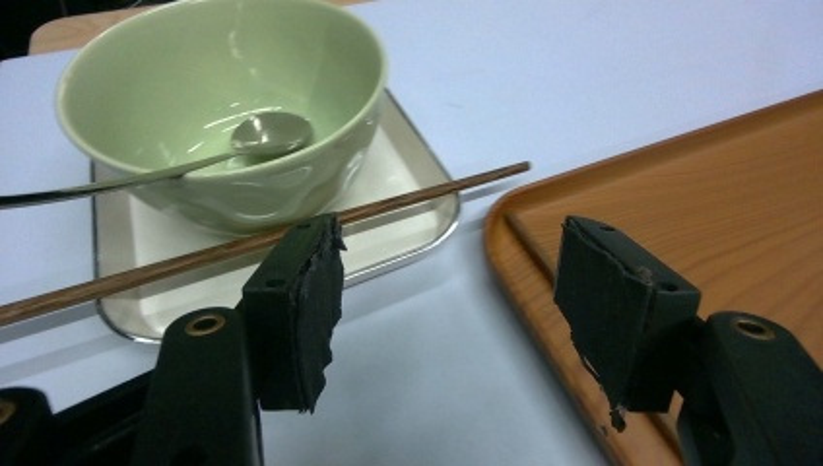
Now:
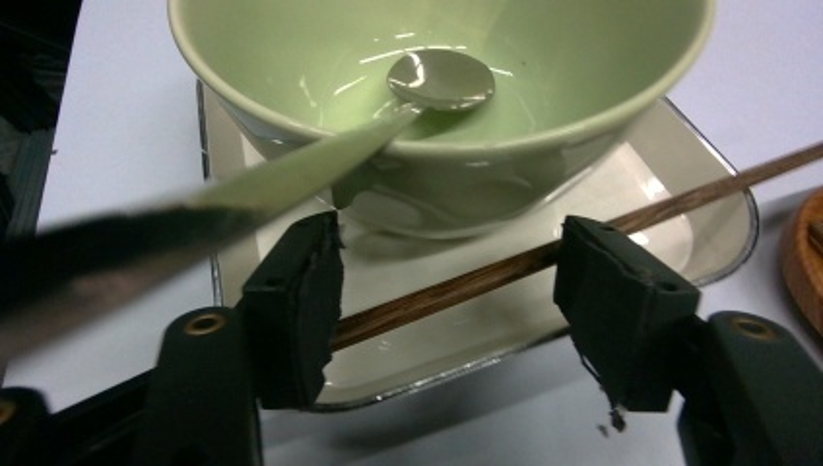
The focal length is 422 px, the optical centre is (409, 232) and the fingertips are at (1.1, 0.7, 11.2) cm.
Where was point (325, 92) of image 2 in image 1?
[180, 150]
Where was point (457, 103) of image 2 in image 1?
[282, 148]
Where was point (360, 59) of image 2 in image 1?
[211, 124]
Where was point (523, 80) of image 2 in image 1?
[332, 129]
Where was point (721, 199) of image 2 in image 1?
[437, 199]
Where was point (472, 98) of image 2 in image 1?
[294, 142]
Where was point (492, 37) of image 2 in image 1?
[312, 101]
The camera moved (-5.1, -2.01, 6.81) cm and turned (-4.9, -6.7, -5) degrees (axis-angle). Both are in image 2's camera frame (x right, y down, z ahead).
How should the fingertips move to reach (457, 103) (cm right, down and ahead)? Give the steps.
In image 1: (282, 148)
Lens distortion: small
Corrected for the turn = (282, 148) rotated by (4.9, 6.7, 5) degrees = (341, 104)
Parallax in x = 341 − 457 = -116 px
Pixels from centre = 341 − 409 = -68 px
Depth = (focal length × move right − pixels from centre × move ahead) / parallax = (422 × (-5.1) − (-68) × 6.81) / (-116) = (-2152.2 − (-463.08)) / (-116) = -1689.12 / (-116) = 14.6 cm
Right of the camera = (x − centre x) × depth / focal length = (457 − 409) × 14.6 / 422 = 1.7 cm
Down from the camera = (y − centre y) × depth / focal length = (103 − 232) × 14.6 / 422 = -4.5 cm
Offset = (right, down, depth) − fingertips = (1.7, -4.5, 14.6) − (1.1, 0.7, 11.2) = (0.6, -5.2, 3.4) cm
Is that point where the fingertips would close? no
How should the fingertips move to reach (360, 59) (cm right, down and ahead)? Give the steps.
In image 1: (211, 124)
Lens distortion: small
Corrected for the turn = (211, 124) rotated by (4.9, 6.7, 5) degrees = (275, 76)
Parallax in x = 275 − 360 = -85 px
Pixels from centre = 275 − 409 = -134 px
Depth = (focal length × move right − pixels from centre × move ahead) / parallax = (422 × (-5.1) − (-134) × 6.81) / (-85) = (-2152.2 − (-912.54)) / (-85) = -1239.66 / (-85) = 14.6 cm
Right of the camera = (x − centre x) × depth / focal length = (360 − 409) × 14.6 / 422 = -1.7 cm
Down from the camera = (y − centre y) × depth / focal length = (59 − 232) × 14.6 / 422 = -6.0 cm
Offset = (right, down, depth) − fingertips = (-1.7, -6.0, 14.6) − (1.1, 0.7, 11.2) = (-2.8, -6.7, 3.4) cm
Is that point where the fingertips would close? no
